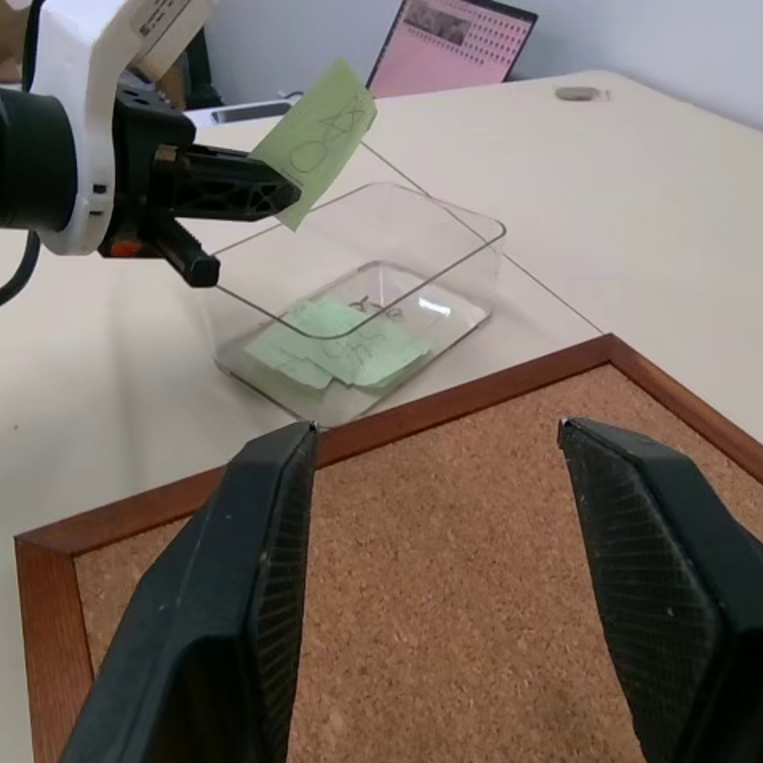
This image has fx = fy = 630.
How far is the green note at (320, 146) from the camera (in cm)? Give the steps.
Physical size: about 3.6 cm
Endpoints: (284, 115), (343, 166)
Size in the image = sqrt((343 - 284)^2 + (166 - 115)^2) = 78 px
Depth = focal length * physical size / size in the image = 630 * 3.6 / 78 = 29.1 cm
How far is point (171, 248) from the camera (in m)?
0.248
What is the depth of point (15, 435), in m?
0.285
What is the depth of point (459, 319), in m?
0.367
